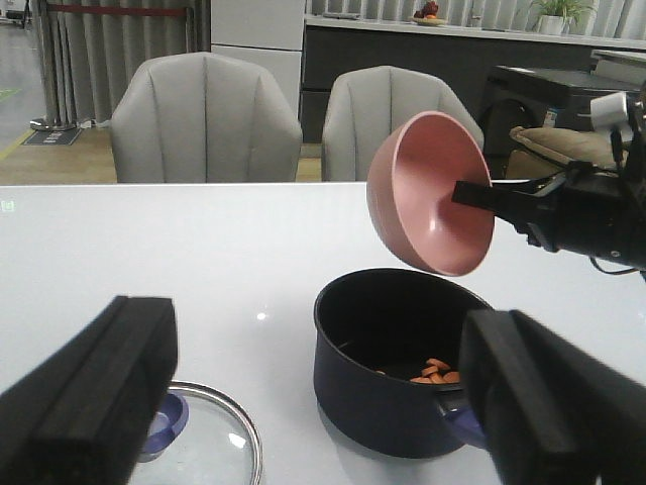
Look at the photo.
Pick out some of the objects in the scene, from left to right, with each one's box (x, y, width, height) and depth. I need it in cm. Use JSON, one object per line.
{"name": "beige upholstered chair", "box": [111, 53, 191, 130], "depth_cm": 133.3}
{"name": "glass pot lid", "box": [128, 381, 133, 104], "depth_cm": 40.9}
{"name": "black cooking pot", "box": [314, 269, 176, 189], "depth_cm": 53.5}
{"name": "beige upholstered chair", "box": [322, 66, 161, 115], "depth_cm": 139.4}
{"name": "orange food piece", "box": [443, 371, 17, 12], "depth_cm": 47.9}

